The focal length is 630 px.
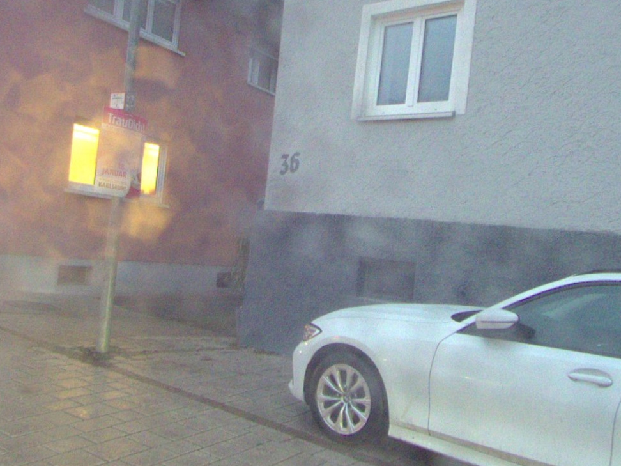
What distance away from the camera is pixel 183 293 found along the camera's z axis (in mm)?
14003

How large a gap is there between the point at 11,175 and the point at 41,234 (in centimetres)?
113

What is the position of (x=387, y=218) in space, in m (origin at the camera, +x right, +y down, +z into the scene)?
(0.83, -0.15, 6.82)

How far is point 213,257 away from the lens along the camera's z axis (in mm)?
14775

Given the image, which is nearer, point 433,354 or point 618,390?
point 618,390

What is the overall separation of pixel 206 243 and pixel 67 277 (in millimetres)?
3656

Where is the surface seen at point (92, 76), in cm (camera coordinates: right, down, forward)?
(-406, -279, 1166)

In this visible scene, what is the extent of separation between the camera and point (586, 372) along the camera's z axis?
3432 millimetres

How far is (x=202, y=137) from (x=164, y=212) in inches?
77.8

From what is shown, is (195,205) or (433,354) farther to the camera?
(195,205)

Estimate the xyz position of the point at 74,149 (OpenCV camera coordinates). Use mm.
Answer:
(-4339, -1470, 11491)

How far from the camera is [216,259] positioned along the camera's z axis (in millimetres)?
14926

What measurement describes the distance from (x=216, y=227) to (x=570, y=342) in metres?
11.9

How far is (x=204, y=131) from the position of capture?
46.7 ft

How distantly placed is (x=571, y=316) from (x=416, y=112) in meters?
3.65

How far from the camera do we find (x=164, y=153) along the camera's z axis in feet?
44.1

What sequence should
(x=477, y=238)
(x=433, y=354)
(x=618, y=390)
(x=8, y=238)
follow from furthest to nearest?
(x=8, y=238), (x=477, y=238), (x=433, y=354), (x=618, y=390)

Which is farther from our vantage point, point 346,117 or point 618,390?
point 346,117

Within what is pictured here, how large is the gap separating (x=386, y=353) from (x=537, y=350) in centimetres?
97

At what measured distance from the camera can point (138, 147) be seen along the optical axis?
6.60 metres

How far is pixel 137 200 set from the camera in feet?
21.8

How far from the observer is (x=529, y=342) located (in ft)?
12.0

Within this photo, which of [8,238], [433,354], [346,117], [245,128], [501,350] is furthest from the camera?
[245,128]
